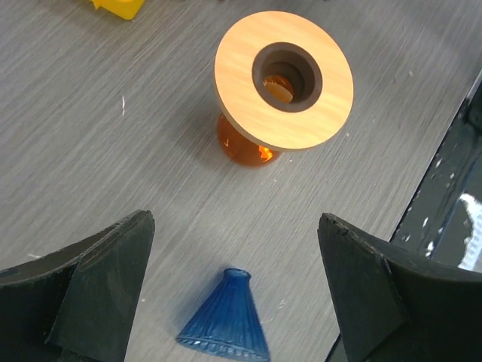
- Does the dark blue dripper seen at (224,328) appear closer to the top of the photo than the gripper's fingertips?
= no
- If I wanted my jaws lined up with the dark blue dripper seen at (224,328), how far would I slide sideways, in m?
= left: 0.012
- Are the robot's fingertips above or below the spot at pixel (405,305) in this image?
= above
